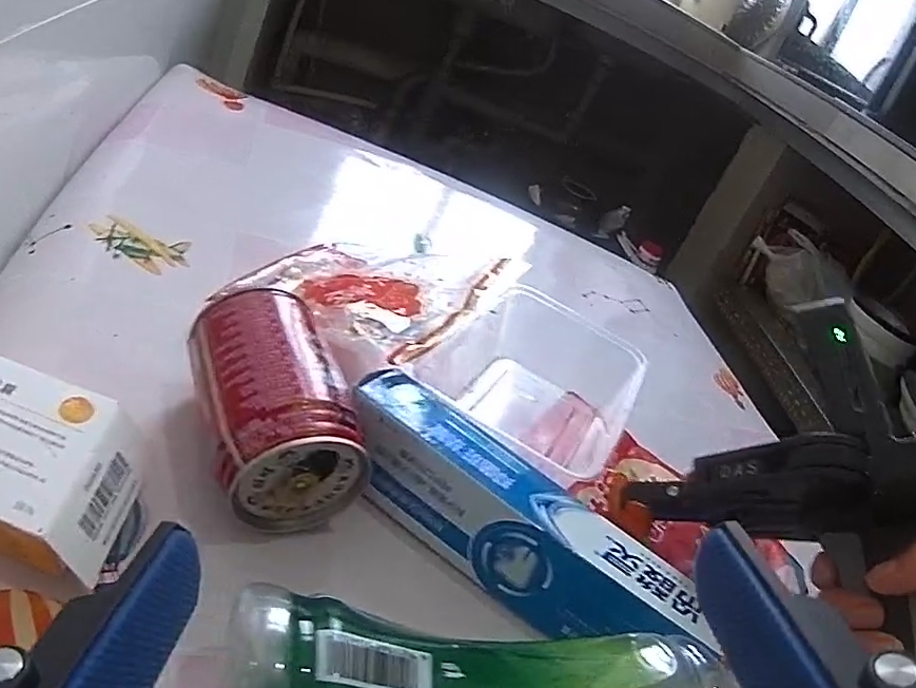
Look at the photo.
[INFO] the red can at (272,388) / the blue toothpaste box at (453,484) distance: 9cm.
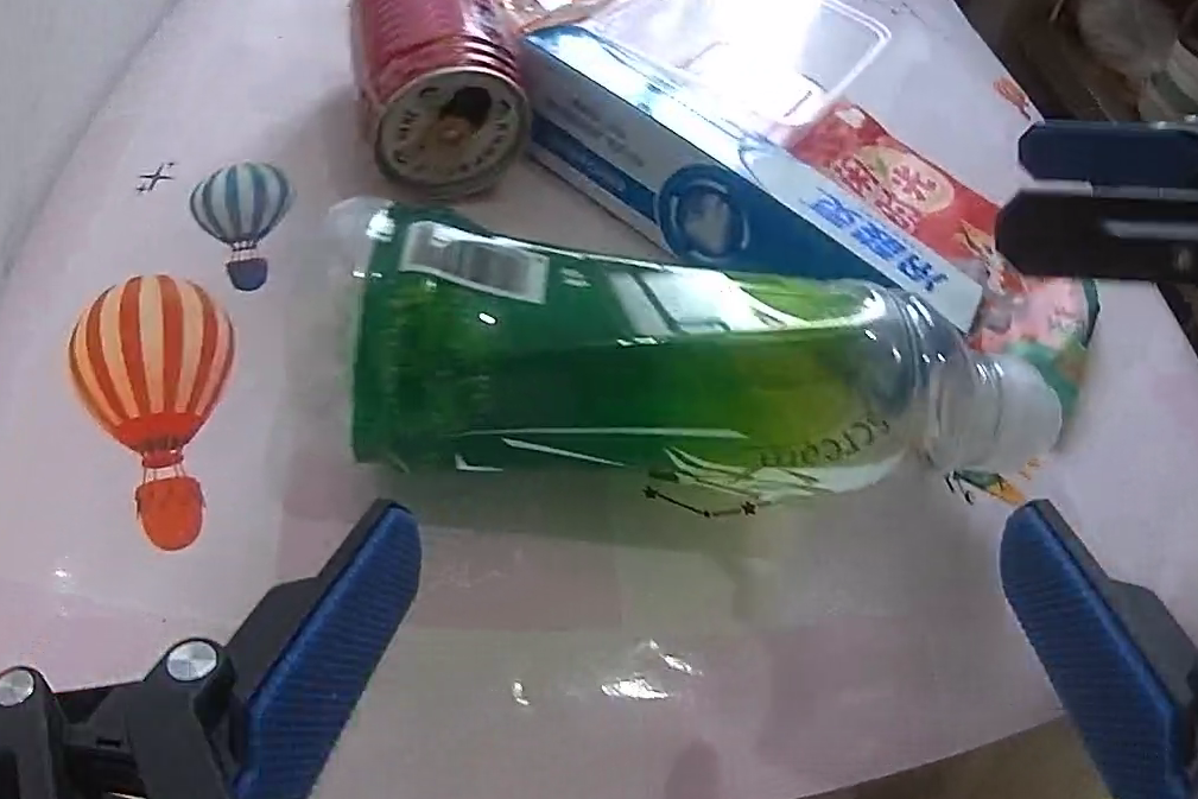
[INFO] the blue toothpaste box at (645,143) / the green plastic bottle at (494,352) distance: 13cm.
